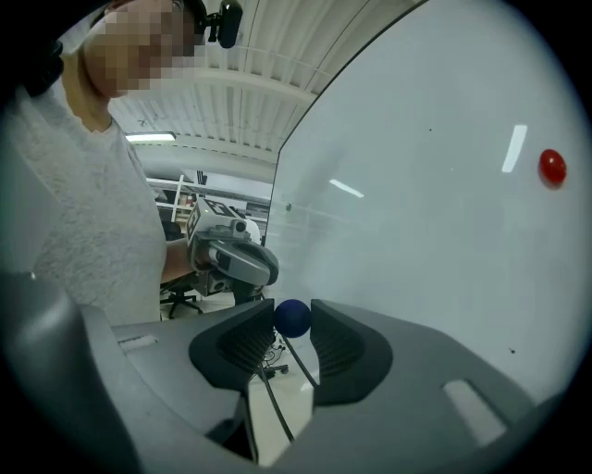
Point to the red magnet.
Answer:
(551, 167)

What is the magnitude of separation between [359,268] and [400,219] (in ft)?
0.31

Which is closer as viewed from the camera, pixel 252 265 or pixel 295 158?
pixel 252 265

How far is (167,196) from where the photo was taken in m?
2.48

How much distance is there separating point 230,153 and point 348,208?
308.6 centimetres

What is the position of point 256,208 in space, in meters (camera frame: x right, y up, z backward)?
(-0.902, 0.601, -3.081)

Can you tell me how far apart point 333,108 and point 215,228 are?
1.494 feet

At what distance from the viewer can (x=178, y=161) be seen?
82.88 inches

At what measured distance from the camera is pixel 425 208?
0.13 meters

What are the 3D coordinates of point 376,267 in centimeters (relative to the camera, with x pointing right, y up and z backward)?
(11.2, -4.5, -17.8)

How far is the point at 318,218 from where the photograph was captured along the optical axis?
33.1cm

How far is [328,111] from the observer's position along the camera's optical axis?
0.35 meters

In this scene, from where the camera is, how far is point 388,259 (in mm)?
164

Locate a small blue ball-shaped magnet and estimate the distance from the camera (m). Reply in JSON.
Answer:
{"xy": [292, 317], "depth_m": 0.106}

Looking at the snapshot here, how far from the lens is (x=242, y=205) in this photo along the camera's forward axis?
9.668 ft

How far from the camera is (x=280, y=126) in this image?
6.466 feet

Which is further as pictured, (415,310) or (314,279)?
(314,279)

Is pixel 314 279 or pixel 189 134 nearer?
pixel 314 279

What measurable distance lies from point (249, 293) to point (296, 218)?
299 mm
